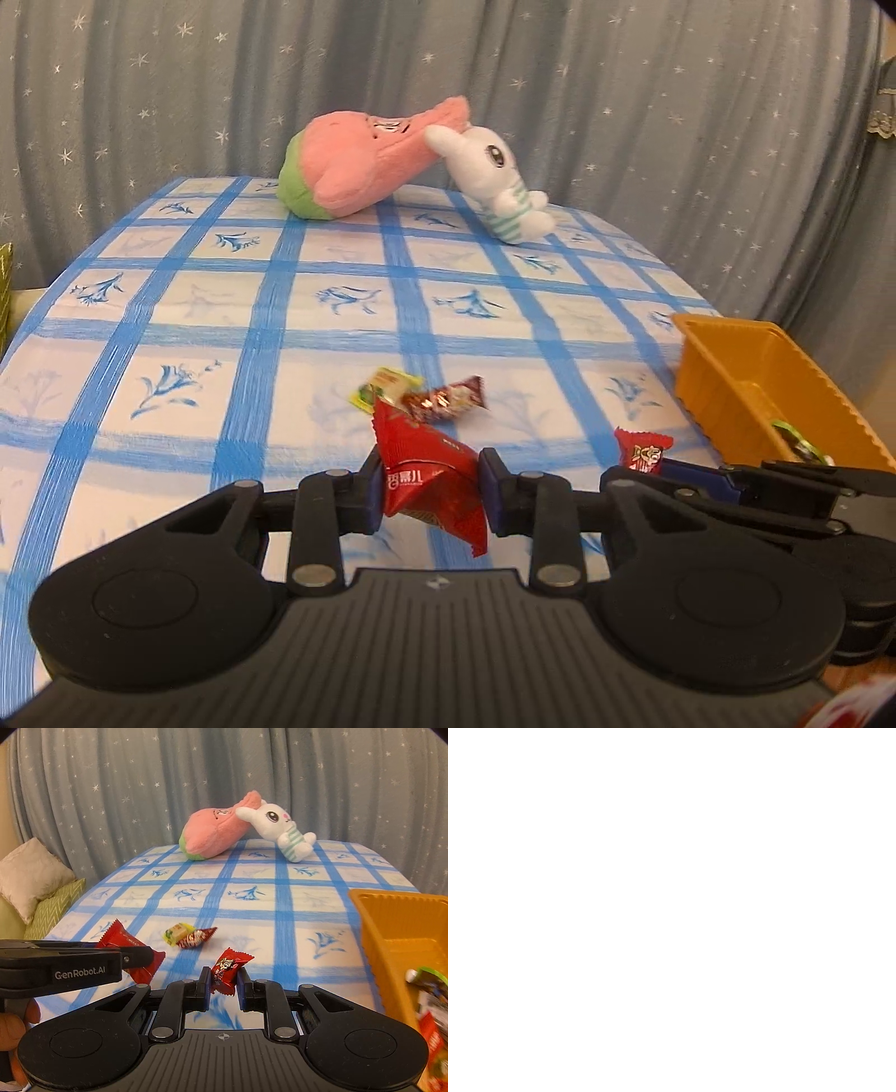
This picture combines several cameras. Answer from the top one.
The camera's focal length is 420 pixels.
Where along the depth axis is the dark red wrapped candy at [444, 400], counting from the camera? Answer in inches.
9.8 inches.
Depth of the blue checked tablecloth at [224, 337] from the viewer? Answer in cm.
27.6 centimetres.
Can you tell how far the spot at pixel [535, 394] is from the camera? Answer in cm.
29.4 centimetres.
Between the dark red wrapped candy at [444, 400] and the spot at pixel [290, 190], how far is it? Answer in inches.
12.6 inches.
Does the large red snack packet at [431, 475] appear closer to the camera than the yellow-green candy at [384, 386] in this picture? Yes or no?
Yes.
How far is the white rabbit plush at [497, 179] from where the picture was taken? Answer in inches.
17.1 inches.
